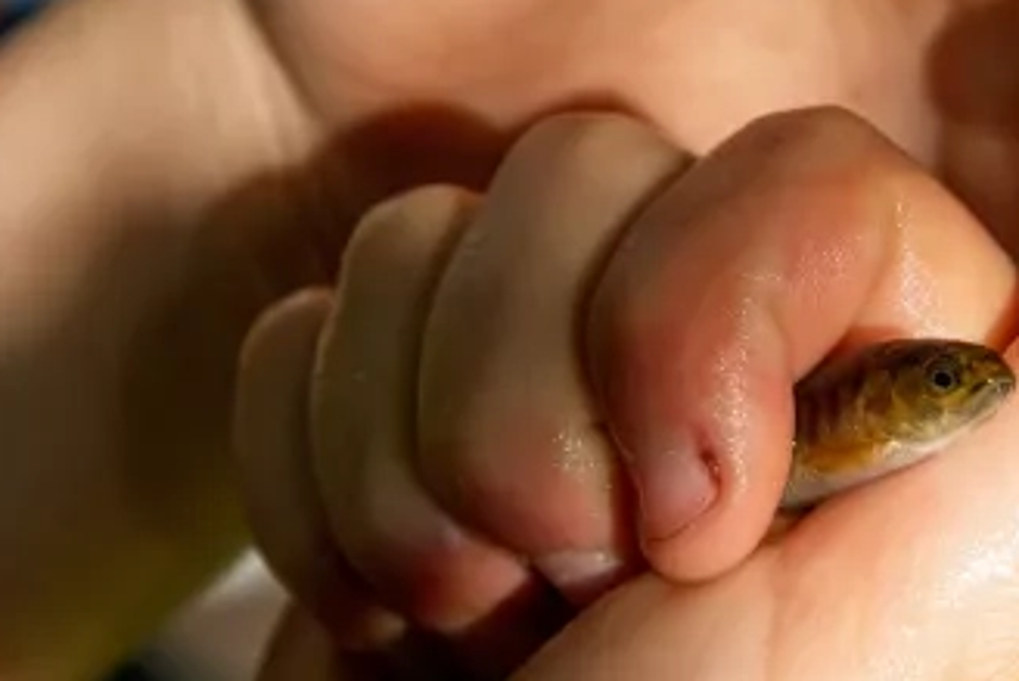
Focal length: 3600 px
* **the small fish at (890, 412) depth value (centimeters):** 30
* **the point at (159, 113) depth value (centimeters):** 38
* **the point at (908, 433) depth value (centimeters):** 30
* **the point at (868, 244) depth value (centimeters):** 31
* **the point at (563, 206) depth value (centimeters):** 32
